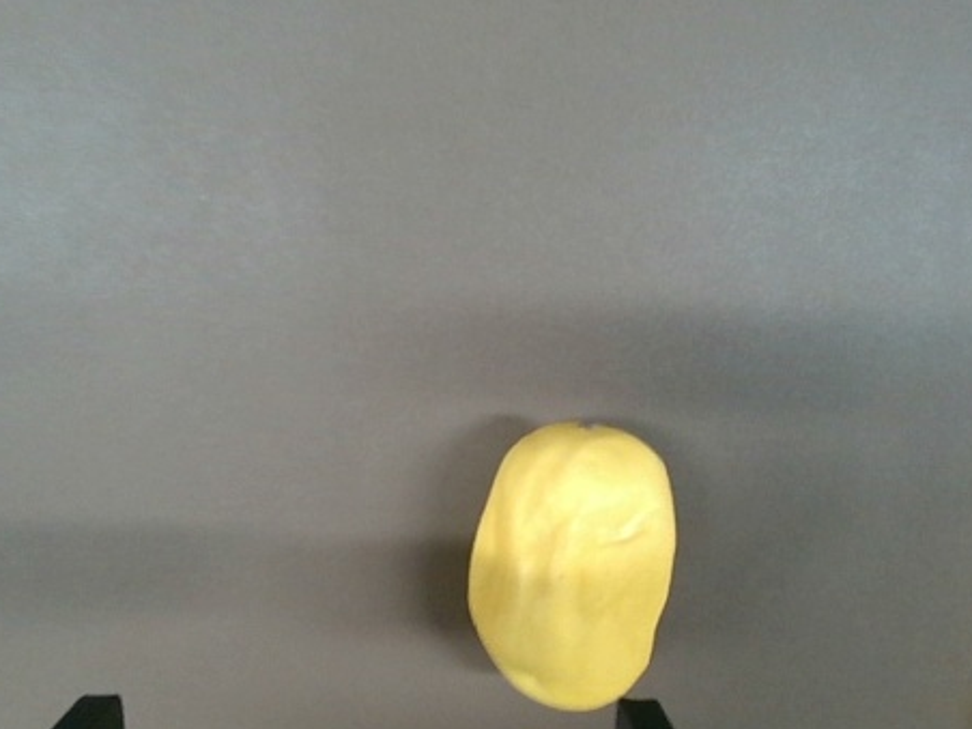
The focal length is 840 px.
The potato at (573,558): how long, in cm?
7.8 cm
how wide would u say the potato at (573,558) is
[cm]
5.4 cm
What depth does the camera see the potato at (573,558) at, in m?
0.217 m
